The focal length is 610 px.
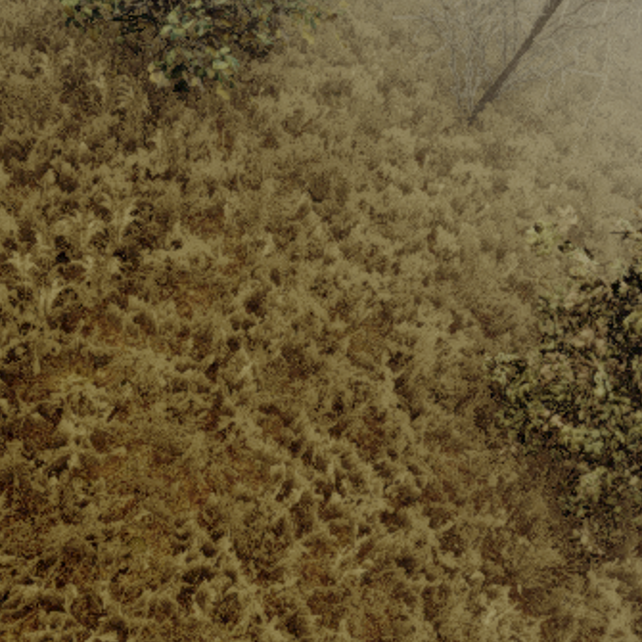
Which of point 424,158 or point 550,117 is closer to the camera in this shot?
point 424,158

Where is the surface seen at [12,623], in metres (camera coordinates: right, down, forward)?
(-2.05, 1.98, 4.62)

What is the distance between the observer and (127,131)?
6.98m

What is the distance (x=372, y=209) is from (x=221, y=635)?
4.93 meters

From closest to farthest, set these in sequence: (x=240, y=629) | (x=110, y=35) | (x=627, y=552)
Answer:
(x=240, y=629) → (x=627, y=552) → (x=110, y=35)

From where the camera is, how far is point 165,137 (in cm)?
672

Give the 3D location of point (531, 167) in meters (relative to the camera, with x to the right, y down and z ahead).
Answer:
(3.30, -2.41, 9.13)

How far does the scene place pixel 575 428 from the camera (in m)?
4.89

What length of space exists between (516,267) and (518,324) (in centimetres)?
105

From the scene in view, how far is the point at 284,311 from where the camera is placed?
6.32 meters

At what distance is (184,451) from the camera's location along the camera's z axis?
5.39 meters

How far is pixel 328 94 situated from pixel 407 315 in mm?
4144

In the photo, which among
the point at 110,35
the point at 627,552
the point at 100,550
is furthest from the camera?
the point at 110,35

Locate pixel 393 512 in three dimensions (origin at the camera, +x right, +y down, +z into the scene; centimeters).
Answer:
(68, 168, 581)

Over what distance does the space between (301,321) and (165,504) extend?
209 cm

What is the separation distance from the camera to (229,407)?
5.74 metres

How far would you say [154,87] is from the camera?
781 centimetres

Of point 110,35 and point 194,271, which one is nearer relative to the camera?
point 194,271

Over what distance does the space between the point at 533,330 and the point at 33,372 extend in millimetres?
5273

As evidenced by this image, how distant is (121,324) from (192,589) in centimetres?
235

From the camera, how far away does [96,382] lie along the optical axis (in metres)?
5.66

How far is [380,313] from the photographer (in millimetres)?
6955

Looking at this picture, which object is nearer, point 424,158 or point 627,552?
point 627,552
